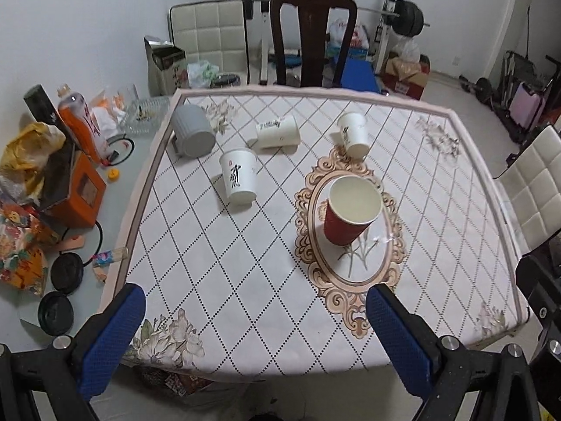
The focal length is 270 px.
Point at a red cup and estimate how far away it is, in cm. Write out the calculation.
Position in the image: (348, 211)
Opposite edges: (328, 190), (367, 228)
Span in the image = sqrt((367 - 328)^2 + (228 - 190)^2) = 54 px
Physical span: about 7.9 cm
Depth = focal length * physical span / span in the image = 270 * 7.9 / 54 = 39.5 cm
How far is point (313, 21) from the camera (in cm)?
102.0
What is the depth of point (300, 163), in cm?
56.2
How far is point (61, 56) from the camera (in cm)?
50.1
